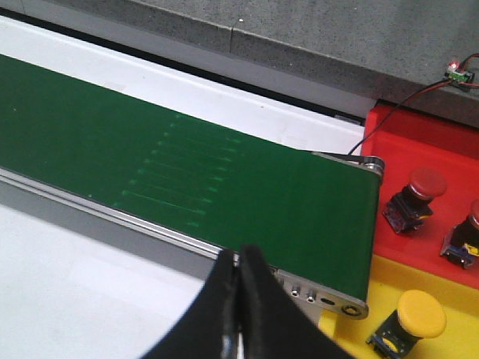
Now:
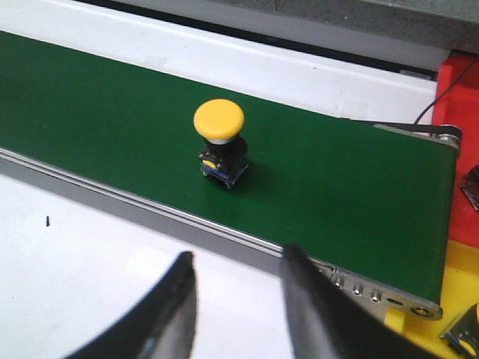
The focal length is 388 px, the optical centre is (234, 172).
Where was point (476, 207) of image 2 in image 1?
[396, 231]
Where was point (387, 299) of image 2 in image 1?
[321, 299]
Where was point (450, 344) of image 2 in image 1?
[375, 347]
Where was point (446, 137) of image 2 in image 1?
[371, 166]
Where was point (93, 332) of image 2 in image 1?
[29, 339]
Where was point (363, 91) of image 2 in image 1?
[303, 129]
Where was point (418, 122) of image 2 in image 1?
[349, 154]
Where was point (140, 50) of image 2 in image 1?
[99, 75]
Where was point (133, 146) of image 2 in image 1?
[89, 154]
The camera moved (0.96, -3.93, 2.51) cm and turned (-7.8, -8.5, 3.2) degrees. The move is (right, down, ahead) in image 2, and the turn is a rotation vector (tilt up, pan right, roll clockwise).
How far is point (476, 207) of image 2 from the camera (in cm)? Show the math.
Same point in image 1: (396, 231)
Lens distortion: small
Without the rotation = (396, 231) rotated by (7.8, 8.5, -3.2) degrees = (468, 169)
Parallax in y = 169 - 207 = -38 px
Pixels from centre = 169 - 172 = -3 px
Depth = (focal length * move down - pixels from centre * move ahead) / parallax = (388 * (-3.93) - (-3) * 2.51) / (-38) = (-1524.84 - (-7.53)) / (-38) = -1517.31 / (-38) = 39.9 cm
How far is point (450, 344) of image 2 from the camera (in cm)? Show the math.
Same point in image 1: (375, 347)
Lens distortion: small
Without the rotation = (375, 347) rotated by (7.8, 8.5, -3.2) degrees = (444, 287)
Parallax in y = 287 - 344 = -57 px
Pixels from centre = 287 - 172 = 115 px
Depth = (focal length * move down - pixels from centre * move ahead) / parallax = (388 * (-3.93) - 115 * 2.51) / (-57) = (-1524.84 - 288.65) / (-57) = -1813.49 / (-57) = 31.8 cm
